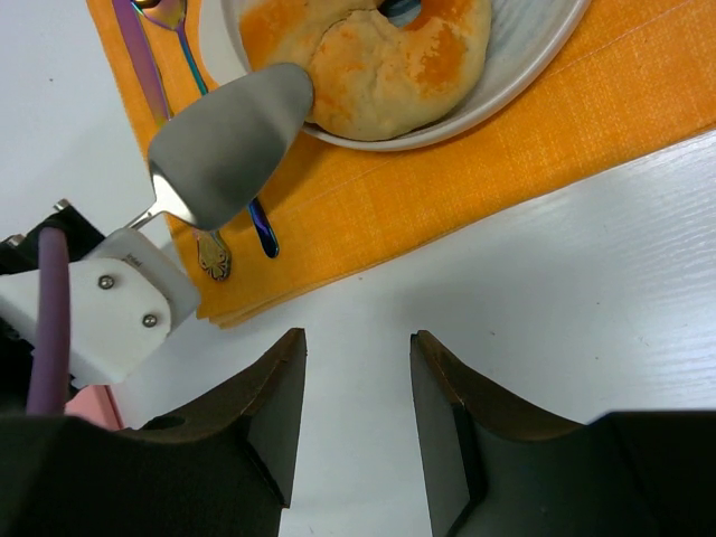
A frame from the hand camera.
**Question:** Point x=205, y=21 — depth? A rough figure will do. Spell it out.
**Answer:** twenty-four centimetres

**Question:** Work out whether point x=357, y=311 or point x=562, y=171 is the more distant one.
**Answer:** point x=357, y=311

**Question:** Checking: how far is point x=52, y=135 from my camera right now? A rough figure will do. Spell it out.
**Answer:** thirty-five centimetres

